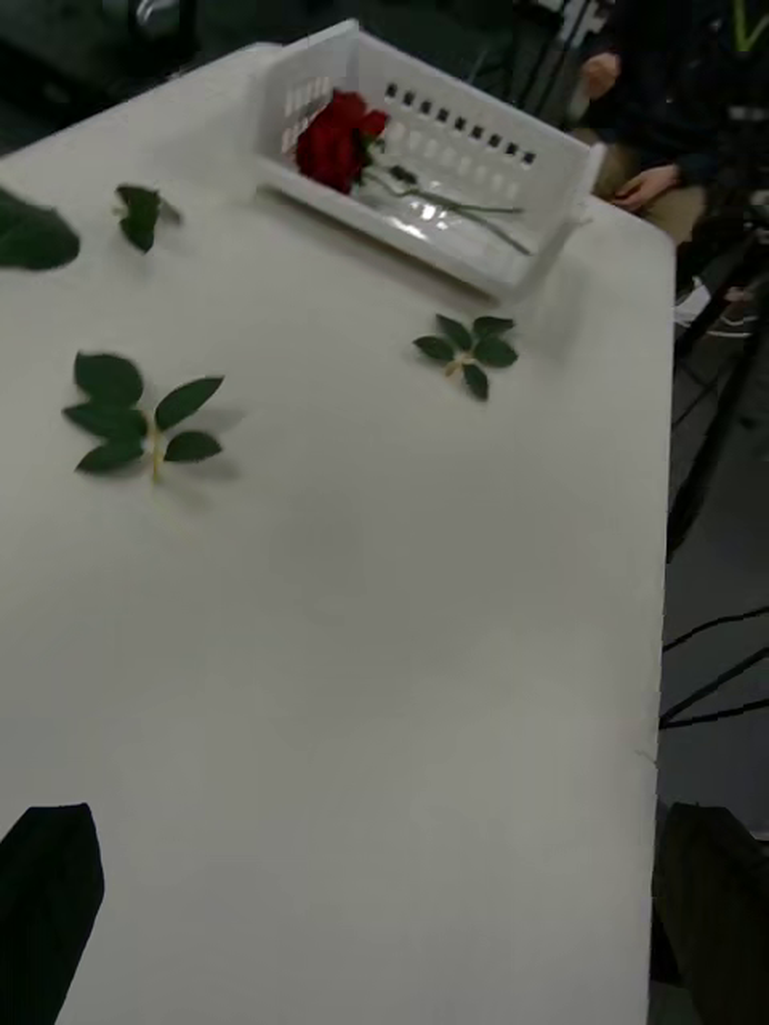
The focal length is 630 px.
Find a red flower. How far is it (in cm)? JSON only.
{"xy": [337, 144], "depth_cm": 67.5}
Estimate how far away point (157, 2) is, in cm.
202.2
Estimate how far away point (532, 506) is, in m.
0.540
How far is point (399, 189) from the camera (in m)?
0.798
